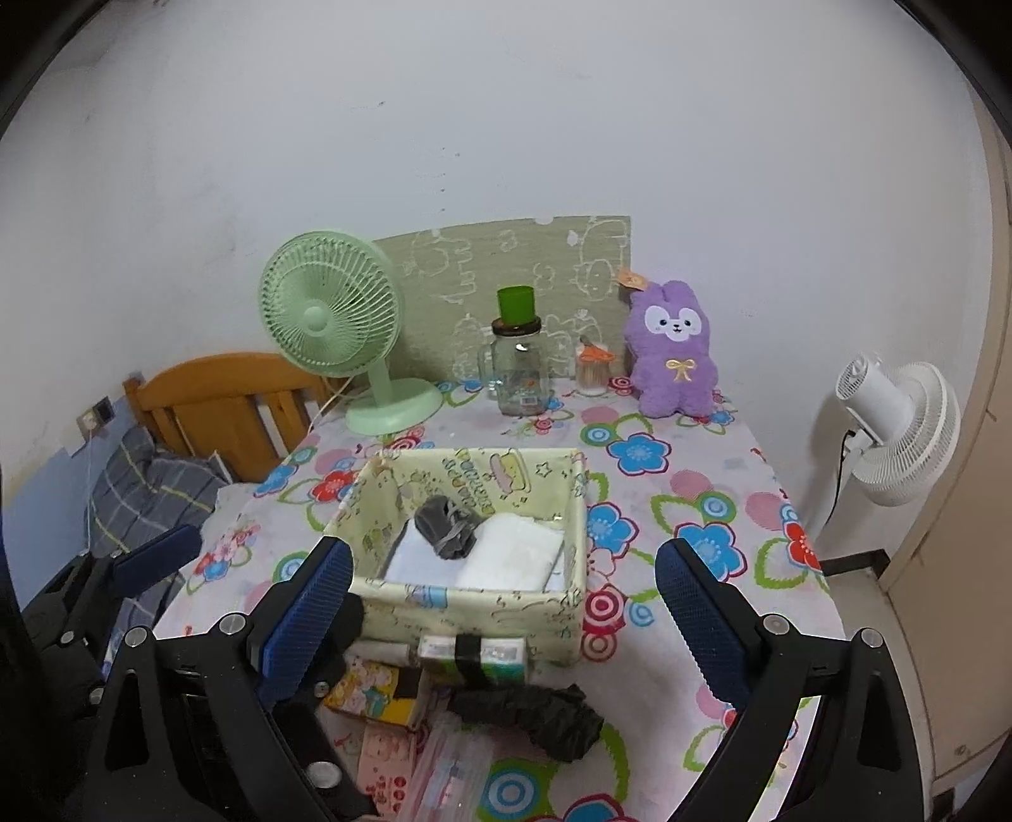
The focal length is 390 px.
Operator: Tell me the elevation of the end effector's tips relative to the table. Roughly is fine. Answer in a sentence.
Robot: The drop is 20 cm.
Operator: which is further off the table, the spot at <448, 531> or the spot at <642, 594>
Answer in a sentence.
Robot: The spot at <448, 531> is higher.
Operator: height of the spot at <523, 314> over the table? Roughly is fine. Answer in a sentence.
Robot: Its height is 15 cm.
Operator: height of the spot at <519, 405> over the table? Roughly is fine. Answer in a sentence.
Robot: Its height is 2 cm.
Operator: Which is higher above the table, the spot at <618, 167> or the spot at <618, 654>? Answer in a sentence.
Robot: It's the spot at <618, 167>.
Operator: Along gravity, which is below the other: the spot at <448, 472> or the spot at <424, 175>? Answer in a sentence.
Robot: The spot at <448, 472> is lower.
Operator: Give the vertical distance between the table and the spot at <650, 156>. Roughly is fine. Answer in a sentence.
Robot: It's 39 cm up.
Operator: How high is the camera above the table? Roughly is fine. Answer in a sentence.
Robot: It's 29 cm up.
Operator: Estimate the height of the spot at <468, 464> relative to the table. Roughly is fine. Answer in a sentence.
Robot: It's 9 cm up.
